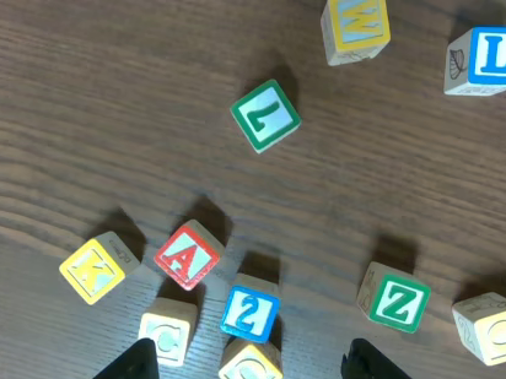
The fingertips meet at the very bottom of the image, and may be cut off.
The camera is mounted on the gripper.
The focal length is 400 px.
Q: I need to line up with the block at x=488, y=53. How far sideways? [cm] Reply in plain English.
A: The lateral move that lines the hand up with the block at x=488, y=53 is 13.1cm to the right.
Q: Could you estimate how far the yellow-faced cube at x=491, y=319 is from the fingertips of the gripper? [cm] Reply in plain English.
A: Distance from the claw tips to the yellow-faced cube at x=491, y=319 is estimated at 19.9cm.
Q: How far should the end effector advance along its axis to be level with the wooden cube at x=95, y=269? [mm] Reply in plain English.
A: Looking down the gripper's axis, the fingertips are behind the wooden cube at x=95, y=269 by 128mm.
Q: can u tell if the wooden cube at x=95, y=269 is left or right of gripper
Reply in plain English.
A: To line up with the wooden cube at x=95, y=269, the gripper must shift left.
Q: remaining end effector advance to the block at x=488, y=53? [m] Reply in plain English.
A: For the fingertips to be even with the block at x=488, y=53, the arm must advance 0.162m.
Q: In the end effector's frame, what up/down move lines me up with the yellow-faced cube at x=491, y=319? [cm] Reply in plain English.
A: For the arm to point straight at the yellow-faced cube at x=491, y=319, its up/down shift in the tool frame is 8.1cm down.
